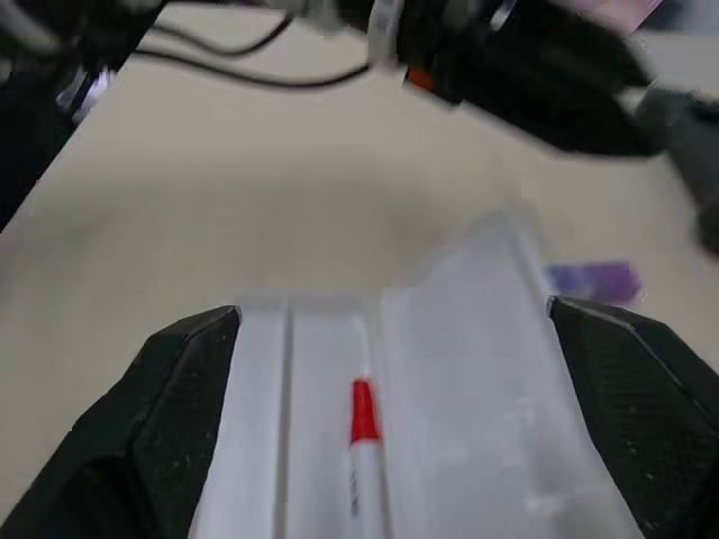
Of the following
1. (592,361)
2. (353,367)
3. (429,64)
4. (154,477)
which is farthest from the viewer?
(353,367)

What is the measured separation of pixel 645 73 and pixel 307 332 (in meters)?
0.200

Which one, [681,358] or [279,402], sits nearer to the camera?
[681,358]

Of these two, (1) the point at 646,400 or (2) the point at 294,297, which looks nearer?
(1) the point at 646,400

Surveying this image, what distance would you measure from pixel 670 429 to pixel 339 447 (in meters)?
0.169

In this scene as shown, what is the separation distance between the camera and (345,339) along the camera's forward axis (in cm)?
25.1

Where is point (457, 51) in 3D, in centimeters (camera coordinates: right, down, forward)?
(4.2, -8.8, 17.6)

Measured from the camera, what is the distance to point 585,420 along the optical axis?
0.086m

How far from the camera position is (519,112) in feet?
0.609

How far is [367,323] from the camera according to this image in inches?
10.24

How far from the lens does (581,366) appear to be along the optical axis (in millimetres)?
88

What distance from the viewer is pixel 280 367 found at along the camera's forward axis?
0.236 m

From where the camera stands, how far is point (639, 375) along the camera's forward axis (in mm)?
70

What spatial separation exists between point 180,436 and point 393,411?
16.4 cm

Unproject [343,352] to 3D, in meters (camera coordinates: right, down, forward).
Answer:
(-0.006, 0.046, 0.246)

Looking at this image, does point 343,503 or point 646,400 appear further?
point 343,503

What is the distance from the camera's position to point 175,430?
0.066 meters

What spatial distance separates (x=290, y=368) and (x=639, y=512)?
185mm

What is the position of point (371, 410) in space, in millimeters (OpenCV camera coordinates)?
(9, 70, 218)

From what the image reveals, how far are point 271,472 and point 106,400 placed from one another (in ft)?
0.516

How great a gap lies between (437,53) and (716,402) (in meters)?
0.159

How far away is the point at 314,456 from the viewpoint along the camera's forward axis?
207 mm

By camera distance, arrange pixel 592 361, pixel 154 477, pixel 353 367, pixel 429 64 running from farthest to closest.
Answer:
pixel 353 367 > pixel 429 64 > pixel 592 361 > pixel 154 477
